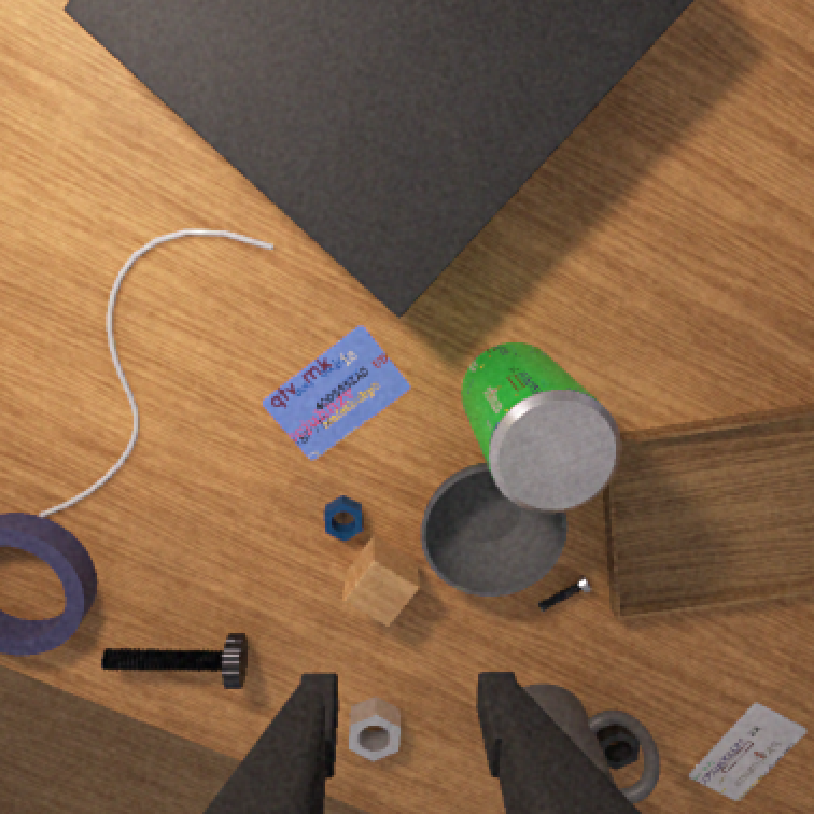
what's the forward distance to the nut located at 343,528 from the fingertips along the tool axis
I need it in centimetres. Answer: 30.1 cm
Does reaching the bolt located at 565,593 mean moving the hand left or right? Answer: right
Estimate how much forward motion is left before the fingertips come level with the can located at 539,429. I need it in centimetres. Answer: 18.6 cm
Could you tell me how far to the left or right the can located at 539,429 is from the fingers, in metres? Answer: 0.074 m right
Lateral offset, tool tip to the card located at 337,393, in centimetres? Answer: 3.1 cm left
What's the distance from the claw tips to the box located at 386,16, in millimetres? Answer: 311 mm
